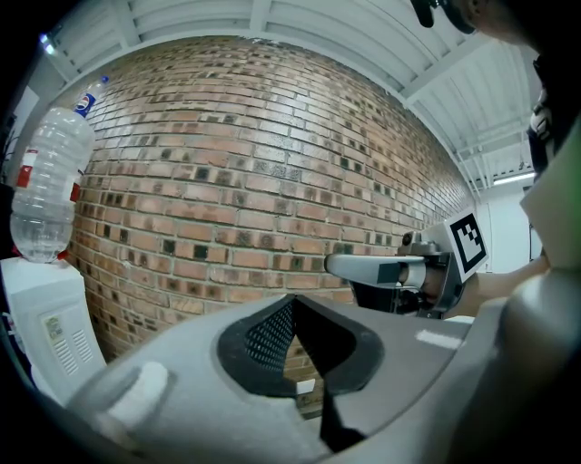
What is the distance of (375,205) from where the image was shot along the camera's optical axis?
54.7 centimetres

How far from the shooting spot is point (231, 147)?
399 millimetres

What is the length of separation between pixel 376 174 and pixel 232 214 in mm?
638

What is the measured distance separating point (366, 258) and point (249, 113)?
1.977ft

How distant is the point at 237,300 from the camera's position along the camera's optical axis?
38.1 centimetres

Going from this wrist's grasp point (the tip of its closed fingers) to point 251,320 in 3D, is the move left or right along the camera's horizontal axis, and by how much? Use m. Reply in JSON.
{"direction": "left", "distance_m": 0.030}

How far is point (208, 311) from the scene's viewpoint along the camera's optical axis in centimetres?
35.2

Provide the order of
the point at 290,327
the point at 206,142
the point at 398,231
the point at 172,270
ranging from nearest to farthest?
the point at 290,327, the point at 172,270, the point at 206,142, the point at 398,231

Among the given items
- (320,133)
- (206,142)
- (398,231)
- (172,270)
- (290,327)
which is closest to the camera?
(290,327)

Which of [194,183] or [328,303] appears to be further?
[194,183]

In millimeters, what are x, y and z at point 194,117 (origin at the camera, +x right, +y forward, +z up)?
(-364, 362, 418)

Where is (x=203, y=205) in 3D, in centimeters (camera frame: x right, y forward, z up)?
(-26.6, 37.1, 7.1)

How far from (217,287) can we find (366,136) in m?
0.912

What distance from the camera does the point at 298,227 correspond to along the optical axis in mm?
446

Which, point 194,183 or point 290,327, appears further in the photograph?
point 194,183

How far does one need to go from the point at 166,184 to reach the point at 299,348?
0.739 metres

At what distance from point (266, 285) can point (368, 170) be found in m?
0.629

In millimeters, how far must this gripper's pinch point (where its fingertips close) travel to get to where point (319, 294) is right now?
395

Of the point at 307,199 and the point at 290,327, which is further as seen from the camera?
the point at 307,199

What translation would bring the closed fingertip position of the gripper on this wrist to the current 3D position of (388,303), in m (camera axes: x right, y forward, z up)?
(0.114, 0.031, -0.042)

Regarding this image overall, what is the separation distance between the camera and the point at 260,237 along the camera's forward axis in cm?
41.3

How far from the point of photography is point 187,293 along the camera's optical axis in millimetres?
340

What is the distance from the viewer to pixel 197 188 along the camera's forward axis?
1.201 feet

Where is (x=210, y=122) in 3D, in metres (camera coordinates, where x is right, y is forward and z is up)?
(-0.296, 0.379, 0.385)

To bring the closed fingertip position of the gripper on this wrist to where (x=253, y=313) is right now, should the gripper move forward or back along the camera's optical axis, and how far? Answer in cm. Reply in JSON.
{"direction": "back", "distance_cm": 3.8}

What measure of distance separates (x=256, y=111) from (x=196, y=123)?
0.753 ft

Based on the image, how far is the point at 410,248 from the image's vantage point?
14.7 cm
